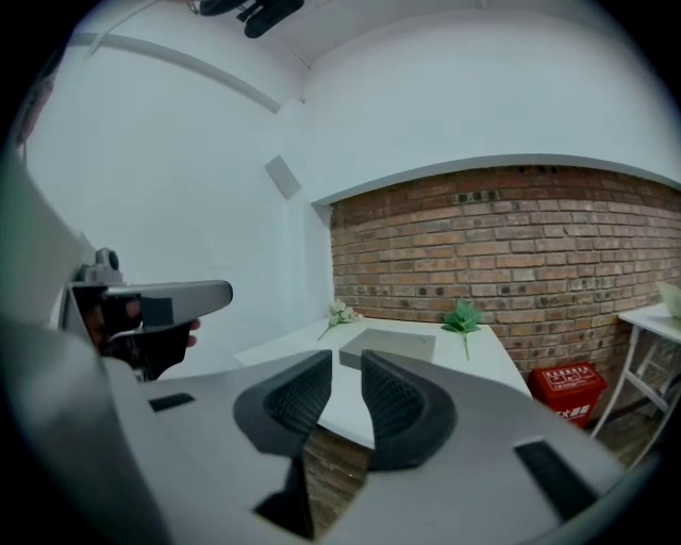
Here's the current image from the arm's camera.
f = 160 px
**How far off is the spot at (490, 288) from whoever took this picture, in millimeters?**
548 millimeters.

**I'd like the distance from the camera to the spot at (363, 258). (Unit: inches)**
34.0 inches.

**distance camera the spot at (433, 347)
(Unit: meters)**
0.375 meters.

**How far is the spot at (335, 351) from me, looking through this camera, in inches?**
19.7 inches.

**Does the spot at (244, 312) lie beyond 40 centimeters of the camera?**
Yes.

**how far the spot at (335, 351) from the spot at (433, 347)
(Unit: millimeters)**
303 millimeters.

